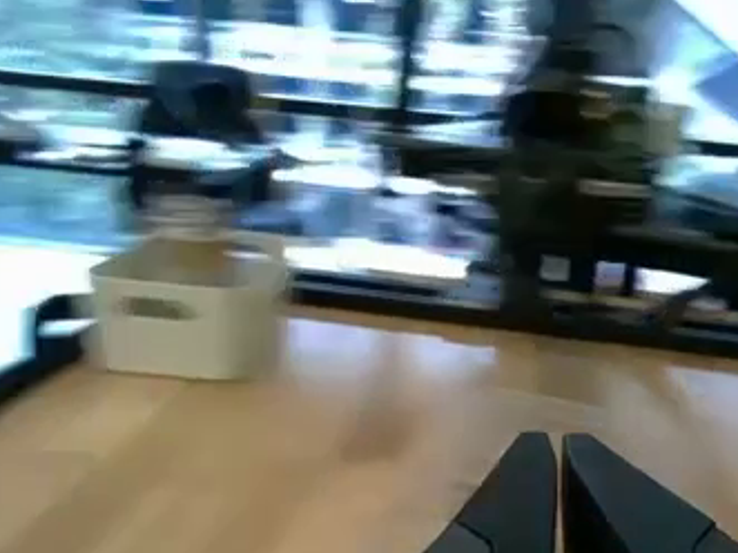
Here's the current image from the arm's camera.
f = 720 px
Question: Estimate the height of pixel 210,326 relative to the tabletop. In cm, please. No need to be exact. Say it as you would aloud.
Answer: five centimetres

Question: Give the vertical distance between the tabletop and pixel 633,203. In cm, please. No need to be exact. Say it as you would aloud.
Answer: seventeen centimetres

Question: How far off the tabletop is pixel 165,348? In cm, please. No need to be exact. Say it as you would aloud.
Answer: two centimetres

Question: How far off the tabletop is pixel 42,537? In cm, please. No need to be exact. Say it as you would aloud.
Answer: zero centimetres

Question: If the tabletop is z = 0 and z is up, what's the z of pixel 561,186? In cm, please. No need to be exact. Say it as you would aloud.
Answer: eighteen centimetres

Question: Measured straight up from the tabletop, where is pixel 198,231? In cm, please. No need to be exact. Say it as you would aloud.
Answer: ten centimetres

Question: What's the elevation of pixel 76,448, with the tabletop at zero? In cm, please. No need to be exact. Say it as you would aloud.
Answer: zero centimetres

